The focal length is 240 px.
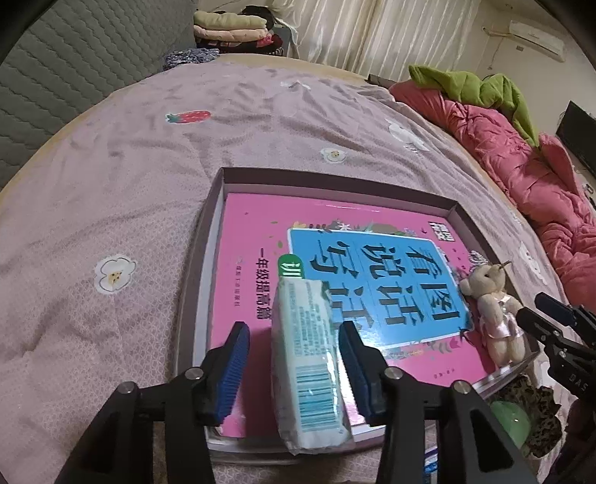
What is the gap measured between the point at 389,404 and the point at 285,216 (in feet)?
0.596

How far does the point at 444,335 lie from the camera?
6.25 inches

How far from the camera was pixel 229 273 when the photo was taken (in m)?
0.165

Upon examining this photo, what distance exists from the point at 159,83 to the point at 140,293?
22.47 inches

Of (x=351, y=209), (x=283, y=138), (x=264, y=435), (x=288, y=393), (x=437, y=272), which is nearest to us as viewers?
(x=288, y=393)

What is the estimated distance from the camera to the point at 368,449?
9.2 cm

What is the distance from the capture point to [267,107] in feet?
1.250

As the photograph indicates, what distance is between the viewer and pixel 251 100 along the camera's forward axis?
15.44 inches

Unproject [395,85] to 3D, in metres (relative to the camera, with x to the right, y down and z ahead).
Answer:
(0.419, -0.694, 0.817)

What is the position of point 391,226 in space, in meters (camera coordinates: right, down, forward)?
(0.100, -0.018, 0.244)

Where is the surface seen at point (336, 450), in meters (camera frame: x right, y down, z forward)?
(0.014, 0.074, 0.061)

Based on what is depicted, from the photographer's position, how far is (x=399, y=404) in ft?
0.180

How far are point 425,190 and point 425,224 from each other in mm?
88

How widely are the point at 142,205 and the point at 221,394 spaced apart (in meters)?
0.187

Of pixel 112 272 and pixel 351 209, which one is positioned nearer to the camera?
pixel 112 272

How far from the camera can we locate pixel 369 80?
107.7 cm

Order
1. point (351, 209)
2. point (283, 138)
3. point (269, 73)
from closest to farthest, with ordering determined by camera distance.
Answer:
point (351, 209), point (283, 138), point (269, 73)

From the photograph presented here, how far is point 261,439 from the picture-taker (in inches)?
3.59

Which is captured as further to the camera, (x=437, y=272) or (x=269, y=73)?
(x=269, y=73)

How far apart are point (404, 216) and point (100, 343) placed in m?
0.314

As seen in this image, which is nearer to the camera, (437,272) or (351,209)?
(437,272)

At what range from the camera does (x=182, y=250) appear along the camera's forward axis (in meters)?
0.169

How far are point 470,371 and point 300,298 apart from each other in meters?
0.167
